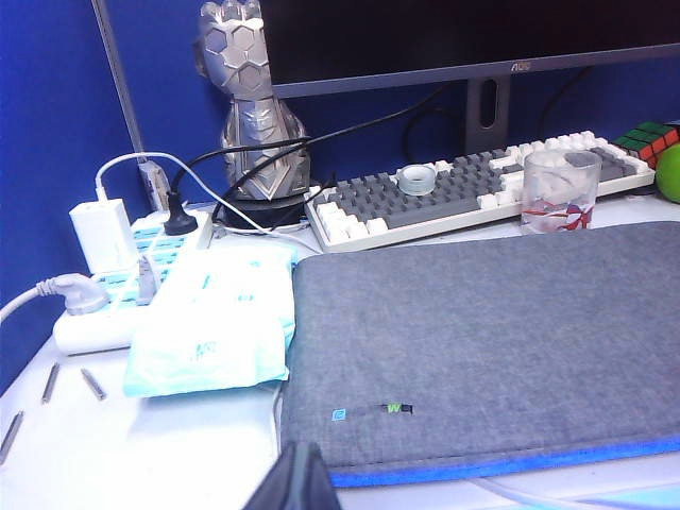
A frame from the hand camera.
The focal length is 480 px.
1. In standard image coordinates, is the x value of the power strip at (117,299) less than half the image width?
yes
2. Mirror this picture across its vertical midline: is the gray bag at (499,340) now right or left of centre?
left
